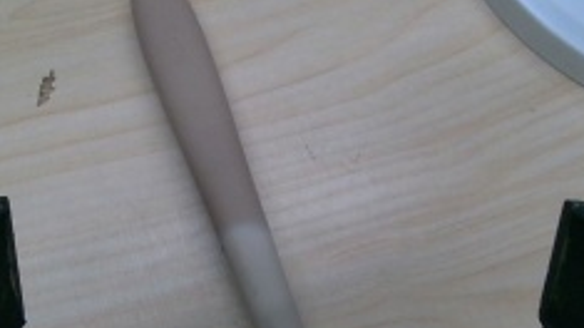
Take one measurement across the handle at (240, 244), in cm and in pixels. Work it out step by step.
Actual size ≈ 1.6 cm
Endpoints: (221, 252), (270, 234)
Apparent size = sqrt((270 - 221)^2 + (252 - 234)^2) = 52 px
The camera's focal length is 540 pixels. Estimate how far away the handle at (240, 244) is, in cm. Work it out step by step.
Distance = focal length * actual size / apparent size = 540 * 1.6 / 52 = 16.6 cm
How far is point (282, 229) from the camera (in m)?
0.181
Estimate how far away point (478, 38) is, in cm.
20.4
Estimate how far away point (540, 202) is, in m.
0.180
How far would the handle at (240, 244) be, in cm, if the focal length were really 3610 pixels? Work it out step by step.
Distance = focal length * actual size / apparent size = 3610 * 1.6 / 52 = 111.1 cm
